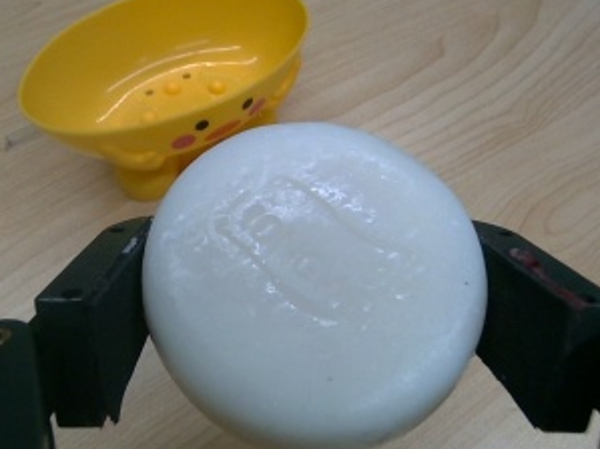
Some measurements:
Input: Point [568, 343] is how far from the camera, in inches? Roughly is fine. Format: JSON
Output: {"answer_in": 3}
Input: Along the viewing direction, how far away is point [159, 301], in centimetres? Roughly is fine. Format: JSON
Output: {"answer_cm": 7}
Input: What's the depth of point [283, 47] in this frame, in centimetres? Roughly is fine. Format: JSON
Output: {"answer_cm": 20}
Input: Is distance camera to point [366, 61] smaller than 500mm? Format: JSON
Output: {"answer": true}
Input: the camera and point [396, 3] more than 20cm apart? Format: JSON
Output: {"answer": true}
